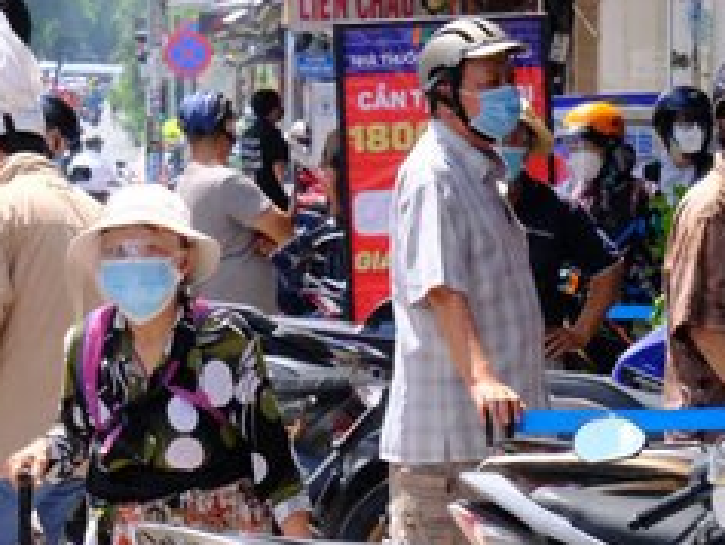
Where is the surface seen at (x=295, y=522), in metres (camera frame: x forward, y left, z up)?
(5.53, 0.15, -0.55)

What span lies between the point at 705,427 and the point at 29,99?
69.0 inches

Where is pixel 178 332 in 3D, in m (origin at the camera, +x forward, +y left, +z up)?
(5.57, 0.41, -0.13)

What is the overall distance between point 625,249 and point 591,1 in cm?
967

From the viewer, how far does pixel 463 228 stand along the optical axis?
642cm

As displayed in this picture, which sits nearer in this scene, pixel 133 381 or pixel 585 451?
pixel 585 451

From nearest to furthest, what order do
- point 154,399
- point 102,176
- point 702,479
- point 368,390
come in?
point 702,479 < point 154,399 < point 368,390 < point 102,176

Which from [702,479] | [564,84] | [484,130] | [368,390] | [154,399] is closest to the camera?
[702,479]

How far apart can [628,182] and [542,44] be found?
757 millimetres

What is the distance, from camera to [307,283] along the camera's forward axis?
48.4 ft

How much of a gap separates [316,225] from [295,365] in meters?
8.98

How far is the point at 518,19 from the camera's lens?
11869mm

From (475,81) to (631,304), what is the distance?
4434 millimetres

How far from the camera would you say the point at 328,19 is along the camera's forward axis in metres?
21.4

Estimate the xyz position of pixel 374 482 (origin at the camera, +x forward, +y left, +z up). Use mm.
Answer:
(8498, -40, -705)

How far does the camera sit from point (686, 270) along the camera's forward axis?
6338mm

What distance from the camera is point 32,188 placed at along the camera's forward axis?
7.36m

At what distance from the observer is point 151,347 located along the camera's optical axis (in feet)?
18.4

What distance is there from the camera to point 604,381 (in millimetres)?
8058

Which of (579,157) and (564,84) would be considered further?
(564,84)

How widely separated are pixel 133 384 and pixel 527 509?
1113 mm

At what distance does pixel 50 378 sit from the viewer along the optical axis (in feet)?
24.1

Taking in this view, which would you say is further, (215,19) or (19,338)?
(215,19)
